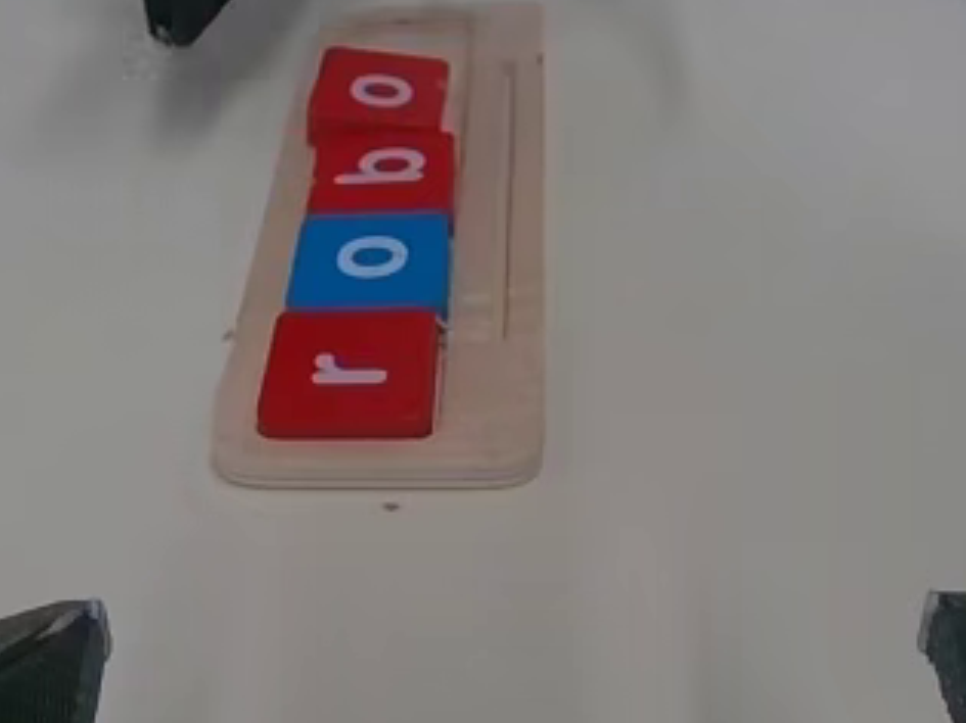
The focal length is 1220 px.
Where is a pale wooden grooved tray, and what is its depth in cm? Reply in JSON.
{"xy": [489, 436], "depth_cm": 21.5}
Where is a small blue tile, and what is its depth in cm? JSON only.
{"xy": [360, 261], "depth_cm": 24.2}
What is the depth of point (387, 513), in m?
0.209
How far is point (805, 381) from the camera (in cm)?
22.2
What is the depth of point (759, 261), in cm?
24.5
